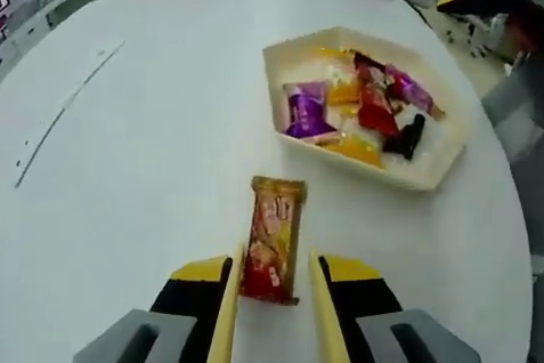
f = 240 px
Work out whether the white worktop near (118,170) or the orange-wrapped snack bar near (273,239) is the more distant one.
white worktop
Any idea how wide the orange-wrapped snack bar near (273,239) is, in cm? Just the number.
2.9
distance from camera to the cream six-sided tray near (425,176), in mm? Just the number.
158
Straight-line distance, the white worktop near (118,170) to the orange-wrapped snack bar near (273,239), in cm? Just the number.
14.8
